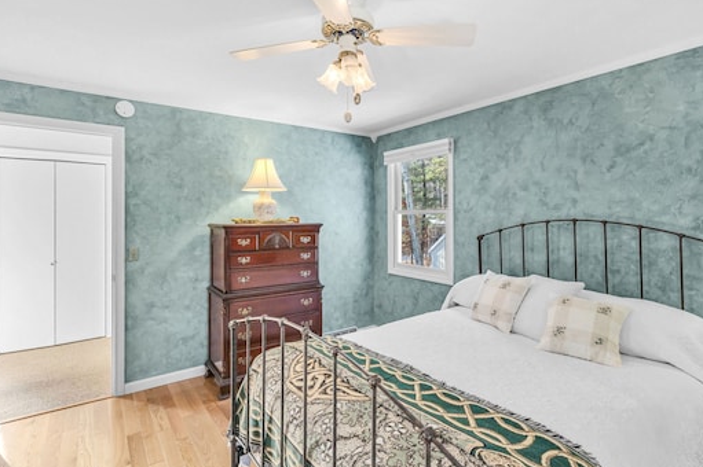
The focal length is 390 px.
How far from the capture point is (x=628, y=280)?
260cm

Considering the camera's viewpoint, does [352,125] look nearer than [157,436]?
No

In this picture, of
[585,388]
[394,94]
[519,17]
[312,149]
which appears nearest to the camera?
[585,388]

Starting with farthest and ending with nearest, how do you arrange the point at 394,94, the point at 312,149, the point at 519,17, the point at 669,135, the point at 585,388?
the point at 312,149, the point at 394,94, the point at 669,135, the point at 519,17, the point at 585,388

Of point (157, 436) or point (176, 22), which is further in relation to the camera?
point (157, 436)

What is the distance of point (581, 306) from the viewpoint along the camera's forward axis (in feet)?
7.31

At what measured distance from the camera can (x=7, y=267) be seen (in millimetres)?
4322

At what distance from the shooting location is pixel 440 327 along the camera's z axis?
2.64 metres

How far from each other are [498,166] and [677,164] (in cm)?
124

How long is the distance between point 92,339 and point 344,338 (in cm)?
386

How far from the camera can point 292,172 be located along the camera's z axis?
410 centimetres

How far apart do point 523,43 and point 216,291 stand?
2.96 meters

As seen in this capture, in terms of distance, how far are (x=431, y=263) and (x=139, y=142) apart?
295 centimetres

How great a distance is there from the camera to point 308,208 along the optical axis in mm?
4226

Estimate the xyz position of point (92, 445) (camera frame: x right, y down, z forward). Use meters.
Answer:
(-1.67, 1.38, 2.54)

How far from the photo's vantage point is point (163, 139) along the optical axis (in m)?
3.41

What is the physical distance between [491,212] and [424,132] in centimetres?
116

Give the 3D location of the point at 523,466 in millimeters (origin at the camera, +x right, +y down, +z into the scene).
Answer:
(521, 706, 1162)

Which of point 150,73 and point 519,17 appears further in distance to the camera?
point 150,73

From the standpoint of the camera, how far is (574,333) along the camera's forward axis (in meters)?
2.15

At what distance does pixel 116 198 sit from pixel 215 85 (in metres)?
1.21

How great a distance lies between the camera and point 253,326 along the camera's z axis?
3.34 meters

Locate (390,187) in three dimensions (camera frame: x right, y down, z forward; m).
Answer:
(0.44, -0.52, 4.49)
